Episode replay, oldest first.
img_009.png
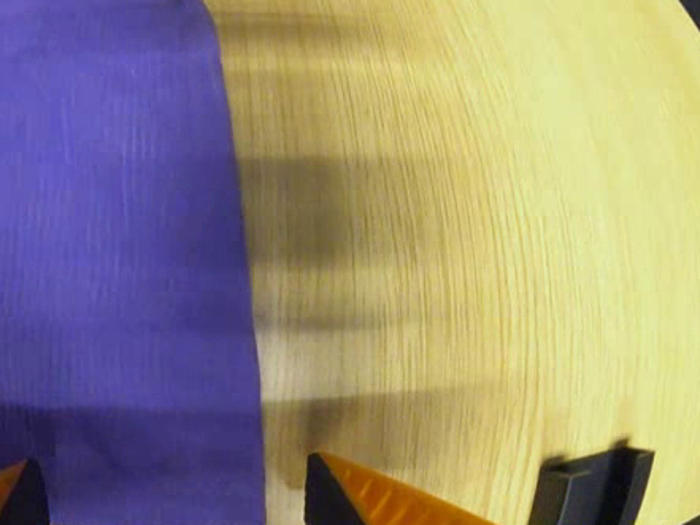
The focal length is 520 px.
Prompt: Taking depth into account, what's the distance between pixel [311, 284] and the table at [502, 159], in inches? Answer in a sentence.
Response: The 3D distance between pixel [311, 284] and the table at [502, 159] comes to 3.9 inches.

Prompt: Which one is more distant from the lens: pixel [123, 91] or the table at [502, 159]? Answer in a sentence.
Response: As for pixel [123, 91] and the table at [502, 159], the farther away is the table at [502, 159].

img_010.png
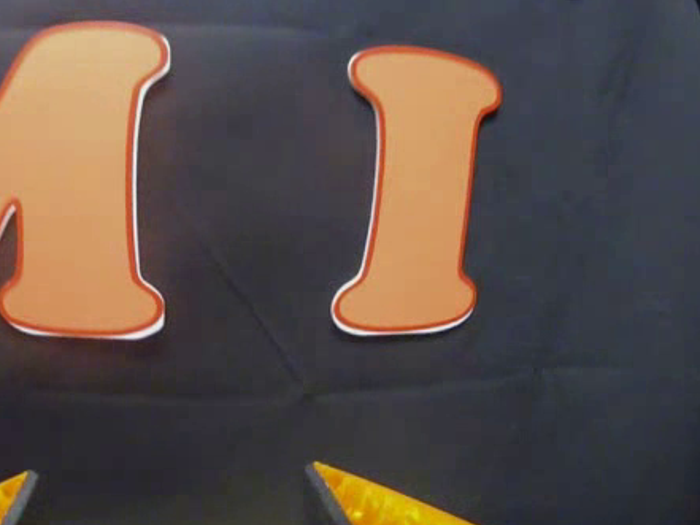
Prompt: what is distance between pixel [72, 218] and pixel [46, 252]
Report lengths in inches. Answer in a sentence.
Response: The actual distance between pixel [72, 218] and pixel [46, 252] is close to 1.7 inches.

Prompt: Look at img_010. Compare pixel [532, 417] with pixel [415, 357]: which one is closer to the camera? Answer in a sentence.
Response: Between pixel [532, 417] and pixel [415, 357], the lens is nearest to pixel [415, 357].

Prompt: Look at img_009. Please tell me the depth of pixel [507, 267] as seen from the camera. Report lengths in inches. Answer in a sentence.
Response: Relative to the camera, pixel [507, 267] sits at a depth of 7.4 inches.

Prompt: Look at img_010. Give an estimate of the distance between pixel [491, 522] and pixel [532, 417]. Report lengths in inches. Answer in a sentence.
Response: distance from pixel [491, 522] to pixel [532, 417] is roughly 9.1 inches

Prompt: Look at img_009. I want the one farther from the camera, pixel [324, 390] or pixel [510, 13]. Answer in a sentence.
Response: Of pixel [324, 390] and pixel [510, 13], the camera is farther from pixel [510, 13].

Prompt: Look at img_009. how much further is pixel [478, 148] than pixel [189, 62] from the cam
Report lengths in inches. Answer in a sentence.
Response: Depth-wise, pixel [478, 148] exceeds pixel [189, 62] by 1.2 inches.

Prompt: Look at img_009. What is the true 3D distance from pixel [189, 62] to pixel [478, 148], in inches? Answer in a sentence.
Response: Measured in 3D, the distance from pixel [189, 62] to pixel [478, 148] is 4.6 inches.

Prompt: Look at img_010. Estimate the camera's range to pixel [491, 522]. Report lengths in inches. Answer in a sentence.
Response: The z-distance from the camera to pixel [491, 522] is 27.6 inches.

